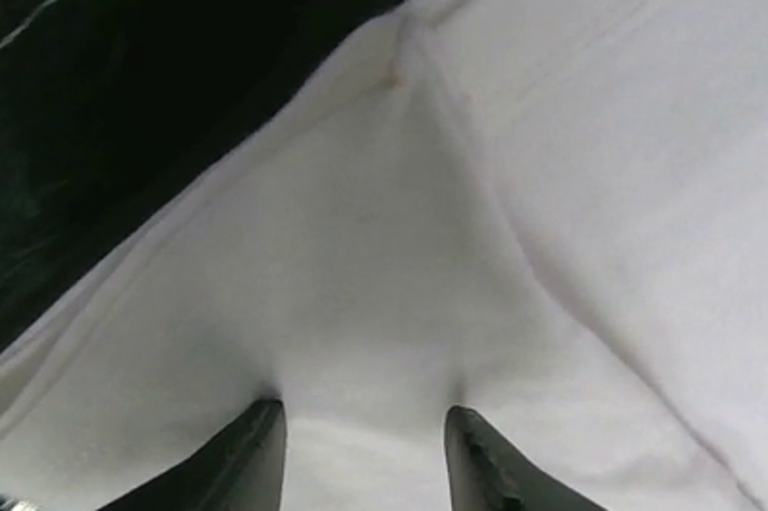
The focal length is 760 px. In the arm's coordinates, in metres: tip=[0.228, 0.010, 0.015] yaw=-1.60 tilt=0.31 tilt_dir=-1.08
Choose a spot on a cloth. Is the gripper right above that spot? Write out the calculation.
Cloth: pixel (635, 197)
Spot straight below the gripper: (356, 408)
Gap right in the picture: about 0.055 m
Gap up in the picture: about 0.039 m
Picture right, in the arm's axes = (cos(yaw), sin(yaw)) = (cos(-1.60), sin(-1.60)) = (-0.029, -1.000)
Picture up, in the arm's axes = (-sin(yaw), cos(yaw)) = (1.000, -0.029)
Move = gap right * picture right + gap up * picture up = 0.055 * (-0.029, -1.000) + 0.039 * (1.000, -0.029) = (0.037, -0.056) m
Goal = tip + move = (0.228, 0.010) + (0.037, -0.056) = (0.265, -0.046) m
Length of the move = sqrt(0.037^2 + (-0.056)^2) = 0.067 m
Lined up (within 0.02 m)? 0.067 >= 0.02, so no
